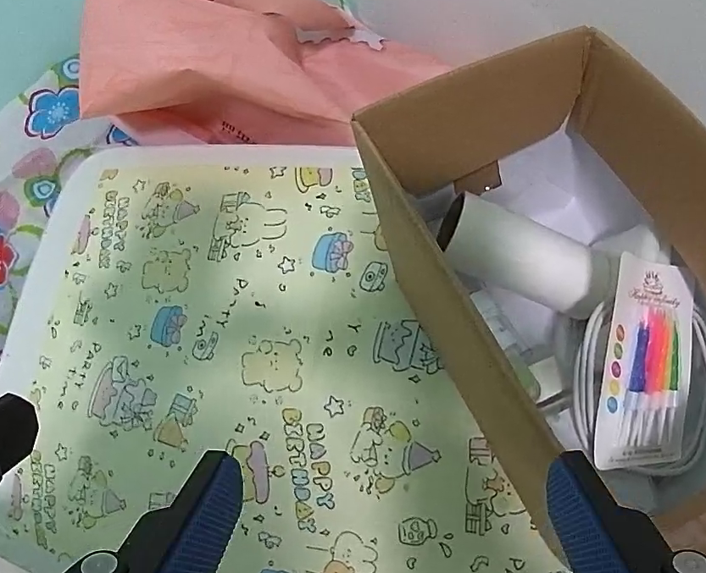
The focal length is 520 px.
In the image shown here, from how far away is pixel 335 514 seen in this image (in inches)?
12.15

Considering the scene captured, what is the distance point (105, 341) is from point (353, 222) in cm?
21.5

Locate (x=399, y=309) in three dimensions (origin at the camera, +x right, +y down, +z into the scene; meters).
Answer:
(0.033, 0.016, 0.373)

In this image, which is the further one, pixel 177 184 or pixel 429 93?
pixel 177 184

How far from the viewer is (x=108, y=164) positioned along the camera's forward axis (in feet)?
1.478

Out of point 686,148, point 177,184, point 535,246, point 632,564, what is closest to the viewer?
point 632,564

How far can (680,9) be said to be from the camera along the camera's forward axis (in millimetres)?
264

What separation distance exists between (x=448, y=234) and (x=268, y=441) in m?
0.176

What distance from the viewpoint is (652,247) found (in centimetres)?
27.0

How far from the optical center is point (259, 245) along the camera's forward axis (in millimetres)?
404

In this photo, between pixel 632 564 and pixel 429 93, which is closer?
pixel 632 564

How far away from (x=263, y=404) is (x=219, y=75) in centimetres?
24.1

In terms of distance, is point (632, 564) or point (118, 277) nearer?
point (632, 564)

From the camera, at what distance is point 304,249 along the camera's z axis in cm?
40.0

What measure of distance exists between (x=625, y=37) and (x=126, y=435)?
0.459 meters

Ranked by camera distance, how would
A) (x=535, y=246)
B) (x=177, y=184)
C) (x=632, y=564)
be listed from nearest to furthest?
1. (x=632, y=564)
2. (x=535, y=246)
3. (x=177, y=184)

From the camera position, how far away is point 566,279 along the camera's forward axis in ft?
0.982

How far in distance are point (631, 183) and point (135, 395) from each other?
355mm

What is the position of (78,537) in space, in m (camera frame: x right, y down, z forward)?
(-0.195, 0.167, 0.297)

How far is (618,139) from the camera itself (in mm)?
260

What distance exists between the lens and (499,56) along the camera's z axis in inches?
9.18

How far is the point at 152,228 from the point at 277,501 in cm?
24.3

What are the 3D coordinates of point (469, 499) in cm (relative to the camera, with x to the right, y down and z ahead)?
(7.5, 13.8, 31.3)
